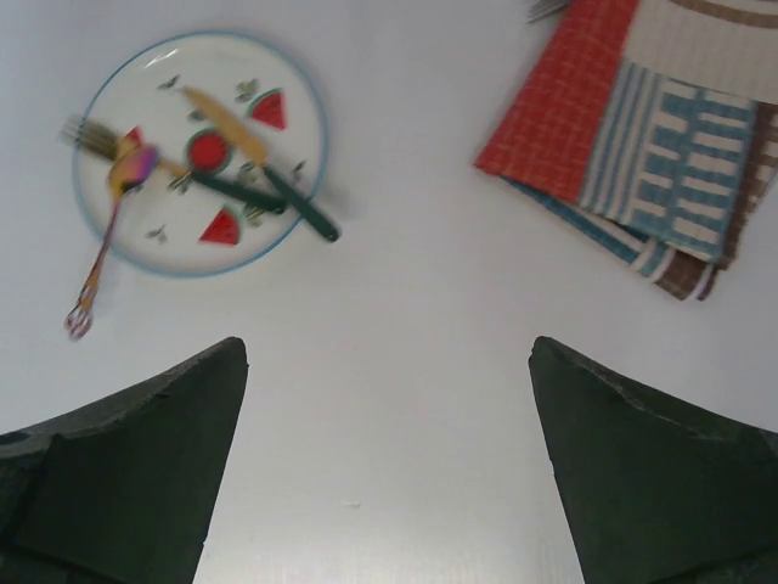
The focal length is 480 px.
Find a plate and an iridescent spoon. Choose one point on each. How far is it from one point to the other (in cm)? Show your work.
Plate: pixel (165, 218), depth ≈ 38.5 cm
Iridescent spoon: pixel (128, 173), depth ≈ 37.8 cm
Difference in the image plane ≈ 4.5 cm
Depth difference = 38.5 − 37.8 = 0.7 cm
Total distance = √(difference in the image plane² + depth difference²) = √(4.5² + 0.7²) = 4.6 cm
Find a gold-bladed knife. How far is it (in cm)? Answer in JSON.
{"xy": [223, 118], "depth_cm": 38.9}
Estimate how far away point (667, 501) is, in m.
0.076
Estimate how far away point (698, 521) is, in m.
0.069
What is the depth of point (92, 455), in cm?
7.2
